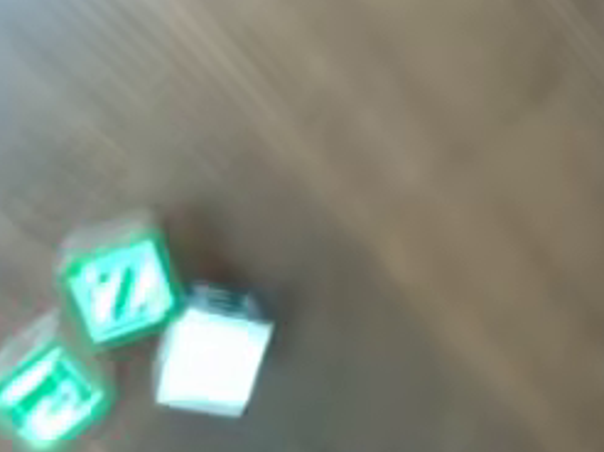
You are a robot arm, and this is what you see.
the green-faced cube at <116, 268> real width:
33 millimetres
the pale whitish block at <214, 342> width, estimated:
32 millimetres
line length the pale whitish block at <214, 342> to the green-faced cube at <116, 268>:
40 millimetres
